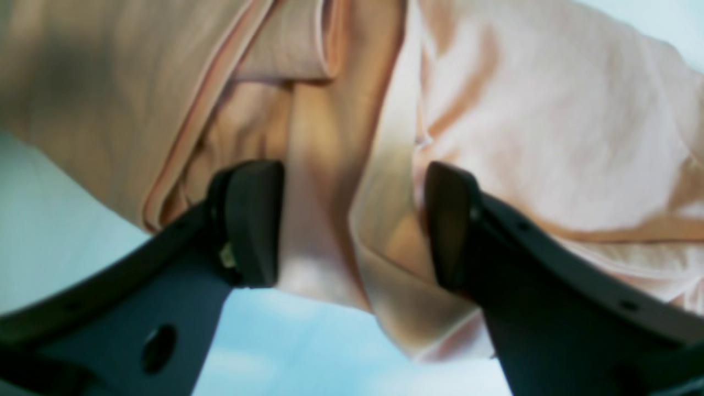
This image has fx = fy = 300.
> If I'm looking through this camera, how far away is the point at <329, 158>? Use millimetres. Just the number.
111
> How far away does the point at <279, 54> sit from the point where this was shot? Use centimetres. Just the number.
11.8
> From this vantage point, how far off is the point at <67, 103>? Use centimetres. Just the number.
14.3
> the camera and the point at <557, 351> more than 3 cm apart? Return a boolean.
true
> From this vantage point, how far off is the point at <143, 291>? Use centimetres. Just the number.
5.9
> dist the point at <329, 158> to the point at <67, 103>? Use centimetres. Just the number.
13.6
